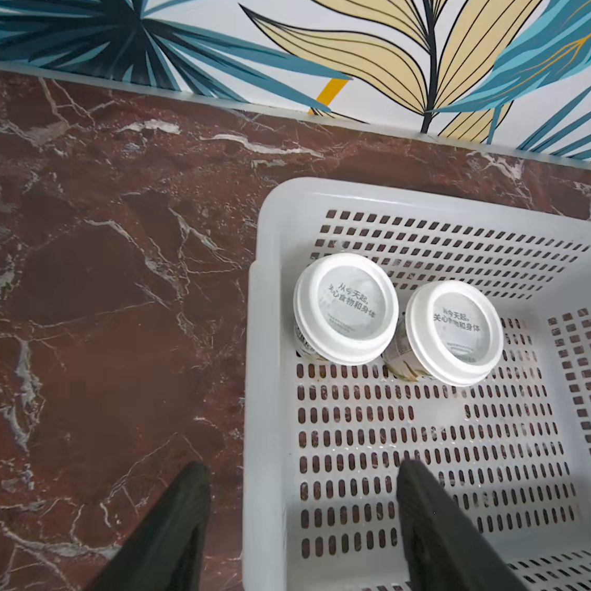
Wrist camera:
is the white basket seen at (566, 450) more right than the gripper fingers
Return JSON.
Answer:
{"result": true}
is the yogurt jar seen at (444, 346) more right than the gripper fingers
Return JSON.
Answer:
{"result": true}
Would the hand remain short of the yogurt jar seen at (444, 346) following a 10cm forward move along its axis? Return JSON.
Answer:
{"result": true}
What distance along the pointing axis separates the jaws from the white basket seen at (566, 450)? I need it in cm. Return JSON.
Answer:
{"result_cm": 15.9}
